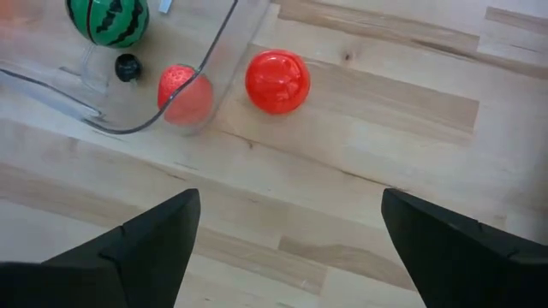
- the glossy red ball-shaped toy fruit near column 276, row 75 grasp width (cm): 5.2
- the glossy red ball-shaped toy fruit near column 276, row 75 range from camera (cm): 22.2
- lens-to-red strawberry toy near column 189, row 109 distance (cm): 22.9
